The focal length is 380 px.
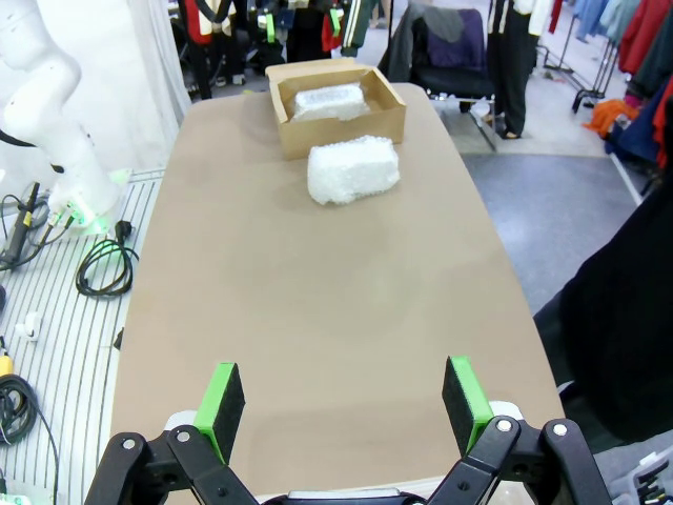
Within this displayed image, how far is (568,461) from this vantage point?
0.072 metres

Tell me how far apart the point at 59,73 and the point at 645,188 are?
3.066m

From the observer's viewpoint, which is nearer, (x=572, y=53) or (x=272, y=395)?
(x=272, y=395)

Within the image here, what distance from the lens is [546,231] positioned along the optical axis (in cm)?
180.6

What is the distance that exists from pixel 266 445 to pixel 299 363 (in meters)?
0.113

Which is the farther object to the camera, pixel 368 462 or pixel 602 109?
pixel 602 109

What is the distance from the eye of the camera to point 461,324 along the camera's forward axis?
50.1cm

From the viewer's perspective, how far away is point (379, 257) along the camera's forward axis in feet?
1.881

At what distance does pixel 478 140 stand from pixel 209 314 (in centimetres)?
222.6

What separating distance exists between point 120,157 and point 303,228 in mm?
1757

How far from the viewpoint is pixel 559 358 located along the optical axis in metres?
0.661

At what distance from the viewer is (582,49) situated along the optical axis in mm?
3433

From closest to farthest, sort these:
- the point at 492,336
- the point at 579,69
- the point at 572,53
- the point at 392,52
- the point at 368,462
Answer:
1. the point at 368,462
2. the point at 492,336
3. the point at 392,52
4. the point at 579,69
5. the point at 572,53

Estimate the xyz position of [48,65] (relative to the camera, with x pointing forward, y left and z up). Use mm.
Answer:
(543, 584, 395)

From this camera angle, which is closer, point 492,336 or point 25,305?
point 492,336

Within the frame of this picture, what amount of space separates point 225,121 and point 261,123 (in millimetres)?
91

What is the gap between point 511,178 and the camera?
2.047 metres

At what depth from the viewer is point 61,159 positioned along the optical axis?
2.202 feet

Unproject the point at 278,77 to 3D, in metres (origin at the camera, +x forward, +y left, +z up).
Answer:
(0.778, 0.131, 0.406)

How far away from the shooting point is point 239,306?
0.526m

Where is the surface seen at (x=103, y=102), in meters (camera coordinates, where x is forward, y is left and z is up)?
(1.564, 1.175, 0.794)

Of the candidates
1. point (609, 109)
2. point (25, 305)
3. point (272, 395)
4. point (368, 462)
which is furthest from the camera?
point (609, 109)

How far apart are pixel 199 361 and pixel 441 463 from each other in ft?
1.085
